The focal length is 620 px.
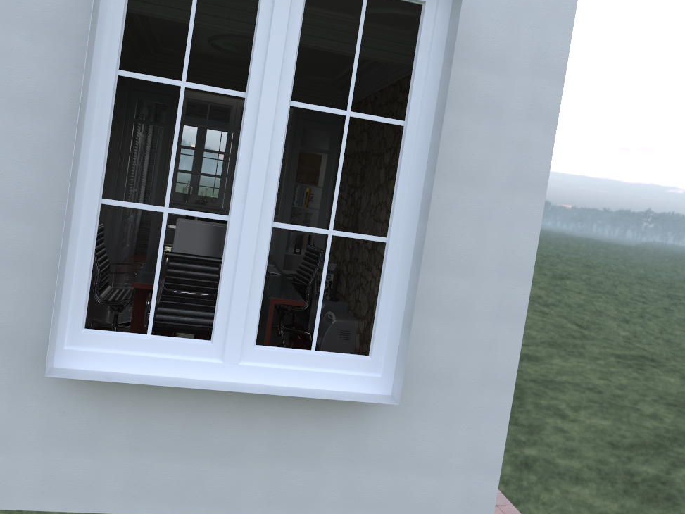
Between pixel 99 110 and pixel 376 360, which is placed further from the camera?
pixel 376 360

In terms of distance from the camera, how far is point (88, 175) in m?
2.58

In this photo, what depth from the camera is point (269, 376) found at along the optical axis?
9.32 feet

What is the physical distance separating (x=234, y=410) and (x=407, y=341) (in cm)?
88

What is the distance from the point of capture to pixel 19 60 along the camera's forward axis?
259cm

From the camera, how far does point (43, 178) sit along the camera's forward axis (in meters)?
2.66

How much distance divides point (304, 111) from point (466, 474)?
5980mm

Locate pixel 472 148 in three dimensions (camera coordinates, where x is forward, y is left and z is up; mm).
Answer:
(3050, -641, 532)

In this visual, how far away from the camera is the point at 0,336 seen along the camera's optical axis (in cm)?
271

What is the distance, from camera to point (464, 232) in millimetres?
3094

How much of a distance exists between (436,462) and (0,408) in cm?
206

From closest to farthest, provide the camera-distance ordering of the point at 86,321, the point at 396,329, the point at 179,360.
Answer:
1. the point at 179,360
2. the point at 396,329
3. the point at 86,321

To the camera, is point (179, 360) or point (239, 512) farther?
point (239, 512)

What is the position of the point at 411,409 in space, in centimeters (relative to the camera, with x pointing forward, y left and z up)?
(315, -34, -76)

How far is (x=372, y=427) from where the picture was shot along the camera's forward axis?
3119mm

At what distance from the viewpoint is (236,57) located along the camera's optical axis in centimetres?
710

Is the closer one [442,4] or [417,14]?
[442,4]

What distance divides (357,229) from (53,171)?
440cm

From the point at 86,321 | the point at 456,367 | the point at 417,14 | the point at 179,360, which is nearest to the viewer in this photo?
the point at 179,360

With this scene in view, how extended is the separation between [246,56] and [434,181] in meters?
4.63

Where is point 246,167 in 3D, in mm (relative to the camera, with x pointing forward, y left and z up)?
(2719, 421, 391)

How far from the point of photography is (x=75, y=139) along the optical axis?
95.6 inches

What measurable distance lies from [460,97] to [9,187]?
6.84 feet
